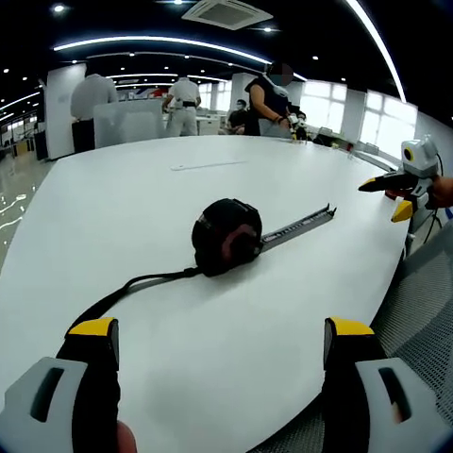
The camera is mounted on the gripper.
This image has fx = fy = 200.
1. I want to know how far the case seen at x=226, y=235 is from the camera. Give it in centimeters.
20.7cm.
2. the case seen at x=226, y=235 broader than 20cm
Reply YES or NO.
NO.
